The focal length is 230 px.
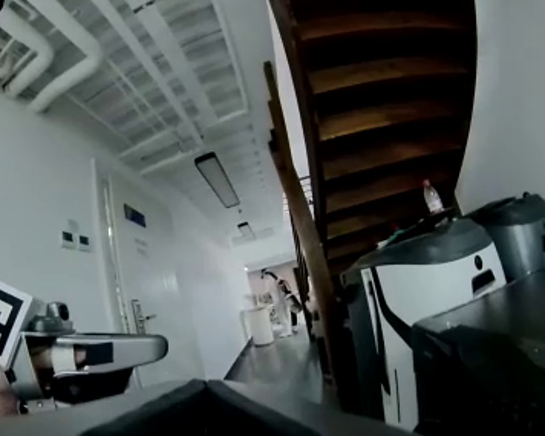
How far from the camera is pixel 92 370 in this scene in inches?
4.99

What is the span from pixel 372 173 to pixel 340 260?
87.8 cm

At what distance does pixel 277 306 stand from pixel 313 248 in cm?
278.7

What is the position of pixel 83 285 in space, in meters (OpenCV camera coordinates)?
(-0.957, 0.317, 0.883)

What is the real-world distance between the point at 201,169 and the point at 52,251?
1.57 meters

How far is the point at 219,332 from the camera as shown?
2.70 meters

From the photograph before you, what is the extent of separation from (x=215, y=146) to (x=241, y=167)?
624 millimetres

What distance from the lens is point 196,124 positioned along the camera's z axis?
172.9cm

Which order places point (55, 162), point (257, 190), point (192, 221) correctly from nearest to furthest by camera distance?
point (55, 162)
point (192, 221)
point (257, 190)

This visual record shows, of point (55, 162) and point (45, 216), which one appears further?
point (55, 162)

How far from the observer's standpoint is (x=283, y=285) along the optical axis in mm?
4348

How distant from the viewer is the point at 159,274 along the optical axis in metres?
1.68

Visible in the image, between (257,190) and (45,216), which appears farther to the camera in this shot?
(257,190)

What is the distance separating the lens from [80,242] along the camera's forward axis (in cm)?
96.5

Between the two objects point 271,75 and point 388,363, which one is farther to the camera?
point 271,75

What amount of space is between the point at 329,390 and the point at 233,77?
2799mm

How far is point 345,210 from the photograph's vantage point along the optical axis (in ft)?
6.29

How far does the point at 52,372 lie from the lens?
111mm

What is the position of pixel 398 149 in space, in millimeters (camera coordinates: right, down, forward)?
(925, -513, 1699)

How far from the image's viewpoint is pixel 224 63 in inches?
64.24

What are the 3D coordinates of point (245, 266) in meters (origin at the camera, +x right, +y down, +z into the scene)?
(-0.495, 0.936, 4.381)

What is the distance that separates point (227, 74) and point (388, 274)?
1.75m

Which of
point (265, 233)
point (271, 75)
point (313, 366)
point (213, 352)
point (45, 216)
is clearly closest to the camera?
point (45, 216)
